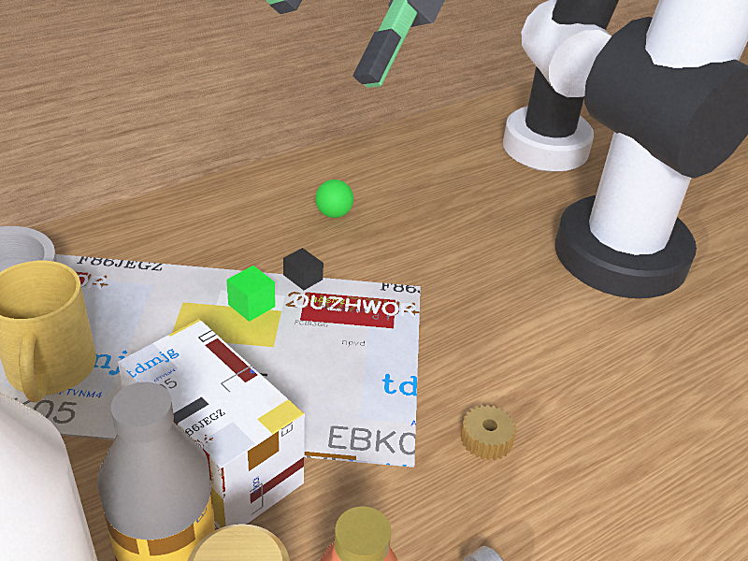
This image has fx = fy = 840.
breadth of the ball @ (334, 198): 3.8 centimetres.
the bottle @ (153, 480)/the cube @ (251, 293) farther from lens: The cube.
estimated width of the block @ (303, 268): 3.8 centimetres.
